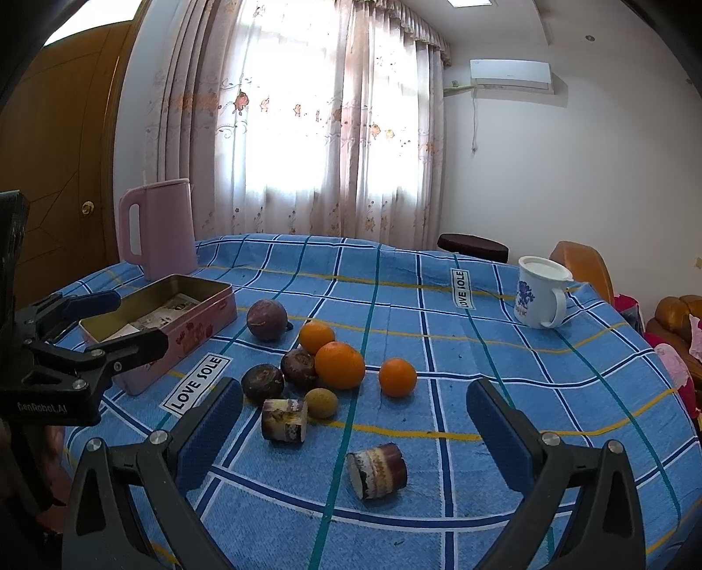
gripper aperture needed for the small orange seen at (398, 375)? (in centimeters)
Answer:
Looks like 3.4cm.
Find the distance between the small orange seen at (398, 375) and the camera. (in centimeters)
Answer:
The depth is 22.8cm.
